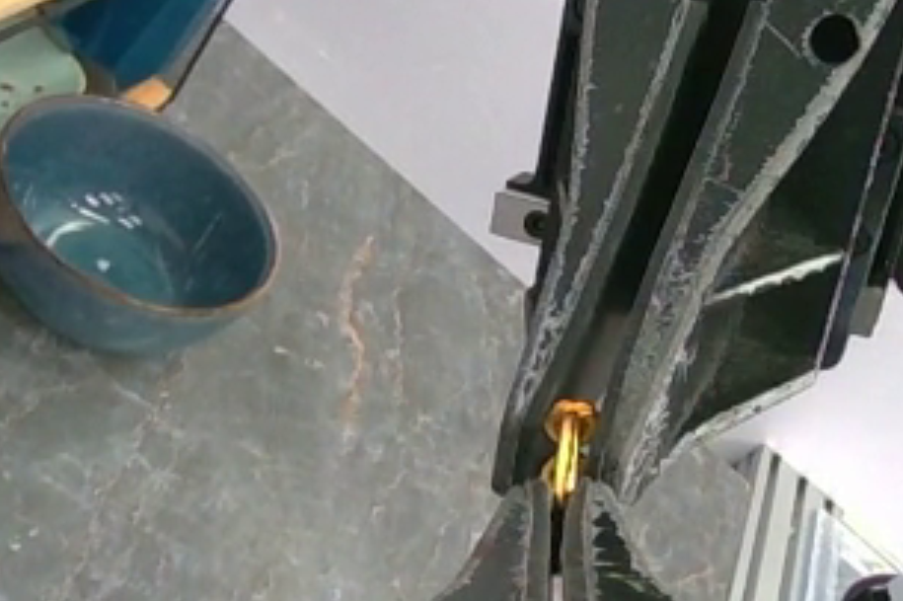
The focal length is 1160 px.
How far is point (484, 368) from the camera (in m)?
0.76
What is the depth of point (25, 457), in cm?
50.8
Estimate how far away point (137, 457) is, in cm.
54.5
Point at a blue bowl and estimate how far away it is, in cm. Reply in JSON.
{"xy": [128, 238], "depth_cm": 60.4}
